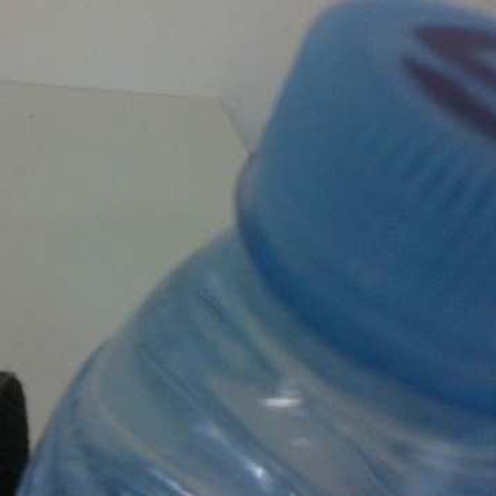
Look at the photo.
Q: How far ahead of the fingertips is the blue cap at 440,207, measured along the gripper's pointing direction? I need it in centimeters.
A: Along the gripper's pointing direction, the blue cap at 440,207 lies ahead of the fingertips by 18.6 centimeters.
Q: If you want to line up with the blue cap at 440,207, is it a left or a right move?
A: In this image, the blue cap at 440,207 sits on the gripper's right.
